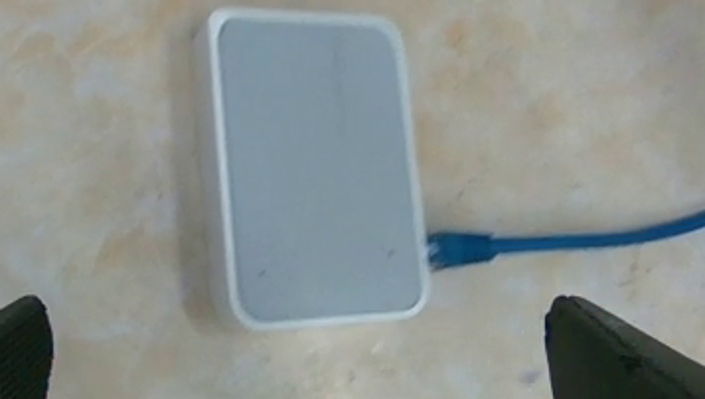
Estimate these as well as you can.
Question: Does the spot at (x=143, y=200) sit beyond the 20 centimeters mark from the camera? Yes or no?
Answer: Yes

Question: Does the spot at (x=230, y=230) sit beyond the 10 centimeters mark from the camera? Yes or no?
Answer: Yes

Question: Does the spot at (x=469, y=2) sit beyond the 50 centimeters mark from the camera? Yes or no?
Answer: No

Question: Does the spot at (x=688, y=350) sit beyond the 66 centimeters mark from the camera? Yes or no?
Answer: No

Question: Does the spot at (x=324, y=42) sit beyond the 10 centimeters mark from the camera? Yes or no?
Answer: Yes

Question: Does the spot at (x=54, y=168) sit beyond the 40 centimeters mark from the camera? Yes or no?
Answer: No

